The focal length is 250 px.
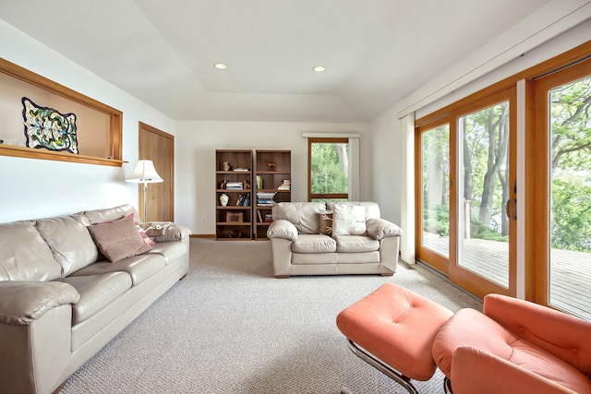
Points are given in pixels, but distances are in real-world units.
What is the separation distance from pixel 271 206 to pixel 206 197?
4.46ft

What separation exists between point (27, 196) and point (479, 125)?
13.9 ft

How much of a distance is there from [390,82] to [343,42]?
38.7 inches

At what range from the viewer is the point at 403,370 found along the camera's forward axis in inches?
42.8

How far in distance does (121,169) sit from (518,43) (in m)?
4.40

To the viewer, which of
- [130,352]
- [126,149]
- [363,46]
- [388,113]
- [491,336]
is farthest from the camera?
[388,113]

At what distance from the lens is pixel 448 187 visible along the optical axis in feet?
9.48

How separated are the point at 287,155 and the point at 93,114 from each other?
3.11 metres

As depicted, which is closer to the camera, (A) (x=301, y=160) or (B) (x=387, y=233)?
(B) (x=387, y=233)

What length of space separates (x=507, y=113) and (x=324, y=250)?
7.04 ft

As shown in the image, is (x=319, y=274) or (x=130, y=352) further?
(x=319, y=274)

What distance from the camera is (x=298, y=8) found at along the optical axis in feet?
7.09

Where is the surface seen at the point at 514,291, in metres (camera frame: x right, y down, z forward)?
(1.79, 0.77, 2.00)

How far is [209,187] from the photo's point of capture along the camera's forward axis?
5023mm

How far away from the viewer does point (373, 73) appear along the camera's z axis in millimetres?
3238

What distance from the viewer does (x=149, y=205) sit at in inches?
158

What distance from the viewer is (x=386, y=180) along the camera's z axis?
4238mm

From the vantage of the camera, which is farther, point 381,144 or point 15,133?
point 381,144

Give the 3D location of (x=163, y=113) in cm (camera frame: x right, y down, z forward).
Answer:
(-240, -151, 446)

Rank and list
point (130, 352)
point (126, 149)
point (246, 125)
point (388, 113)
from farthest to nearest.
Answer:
point (246, 125)
point (388, 113)
point (126, 149)
point (130, 352)

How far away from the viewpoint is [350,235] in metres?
3.14

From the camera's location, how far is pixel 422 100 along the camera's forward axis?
3068 millimetres

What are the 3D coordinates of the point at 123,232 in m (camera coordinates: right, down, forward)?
(-1.67, 0.34, 2.37)
